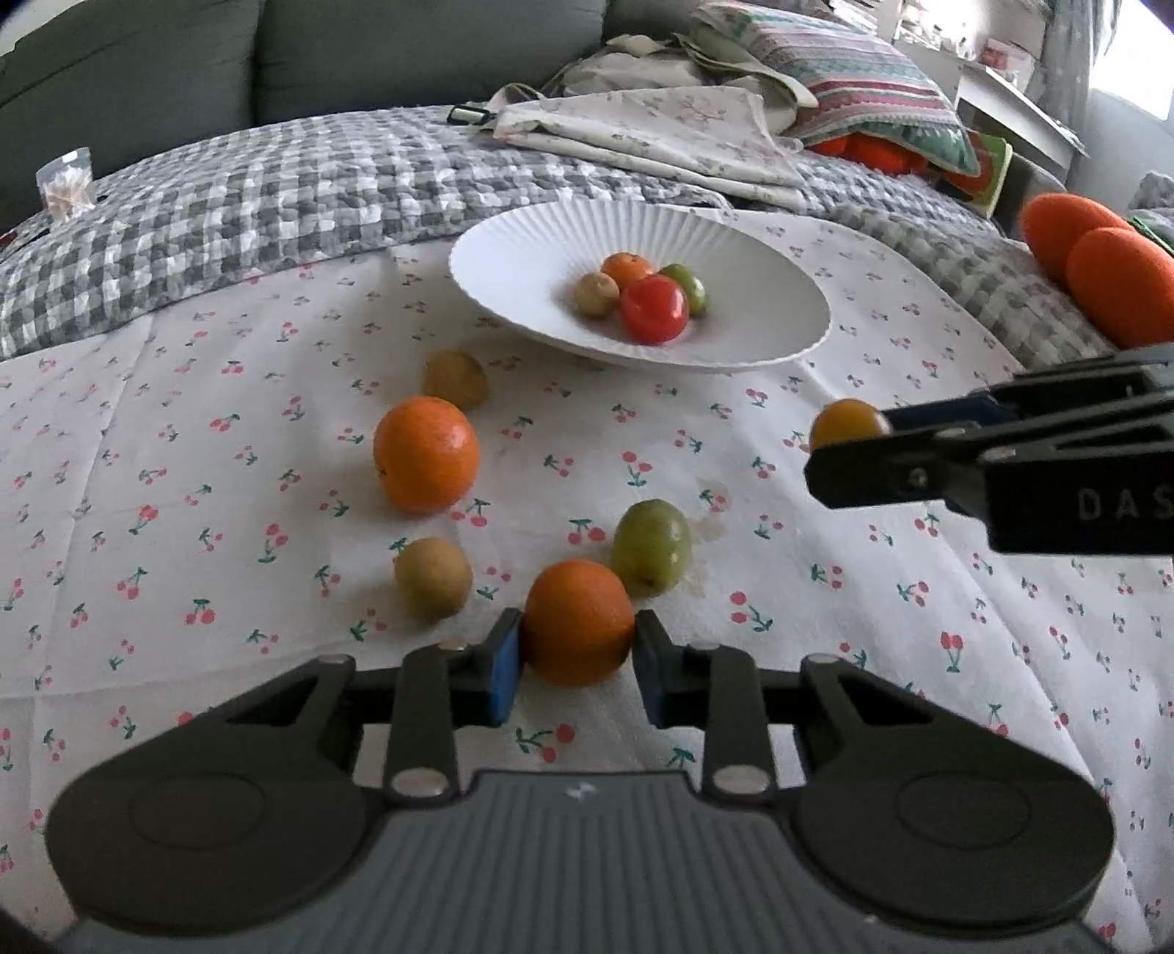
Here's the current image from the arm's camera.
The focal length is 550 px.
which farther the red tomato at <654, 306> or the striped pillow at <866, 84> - The striped pillow.
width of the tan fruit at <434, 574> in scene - 0.9 in.
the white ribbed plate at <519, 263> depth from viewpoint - 12.0 in.
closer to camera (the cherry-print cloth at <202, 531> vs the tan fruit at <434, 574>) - The tan fruit.
